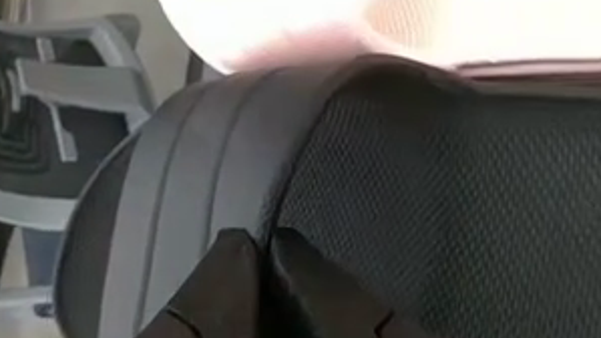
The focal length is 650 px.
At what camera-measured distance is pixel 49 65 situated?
1.14 meters

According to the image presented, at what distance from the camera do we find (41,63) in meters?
1.13

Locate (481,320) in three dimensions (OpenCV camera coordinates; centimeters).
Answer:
(3.1, 2.7, 12.2)

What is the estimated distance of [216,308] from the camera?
0.07m

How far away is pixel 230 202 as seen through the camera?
0.352 ft

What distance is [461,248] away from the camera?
122mm

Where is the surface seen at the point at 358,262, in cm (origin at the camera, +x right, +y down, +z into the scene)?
(0.9, 1.6, 11.6)

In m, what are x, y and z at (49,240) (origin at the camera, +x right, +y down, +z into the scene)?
(-0.457, 0.130, 1.135)

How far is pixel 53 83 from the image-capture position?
112.1cm

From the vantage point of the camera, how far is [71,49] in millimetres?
1276

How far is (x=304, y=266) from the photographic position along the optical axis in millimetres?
88

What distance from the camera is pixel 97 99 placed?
3.831ft
